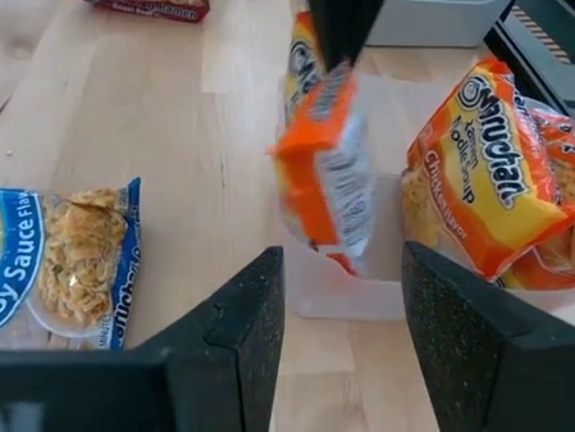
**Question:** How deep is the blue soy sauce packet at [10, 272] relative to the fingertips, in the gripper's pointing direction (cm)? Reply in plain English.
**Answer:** About 8.0 centimeters.

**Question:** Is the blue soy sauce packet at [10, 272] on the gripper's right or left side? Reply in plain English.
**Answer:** The answer is left.

